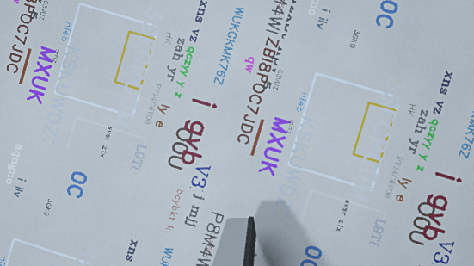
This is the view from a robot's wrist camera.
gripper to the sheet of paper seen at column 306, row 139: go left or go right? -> left
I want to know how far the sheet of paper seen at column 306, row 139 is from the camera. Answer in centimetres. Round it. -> 15
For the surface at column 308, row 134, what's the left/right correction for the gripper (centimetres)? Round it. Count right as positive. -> -2
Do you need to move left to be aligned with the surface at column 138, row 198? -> Yep
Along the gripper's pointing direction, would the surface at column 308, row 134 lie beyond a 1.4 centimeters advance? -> Yep
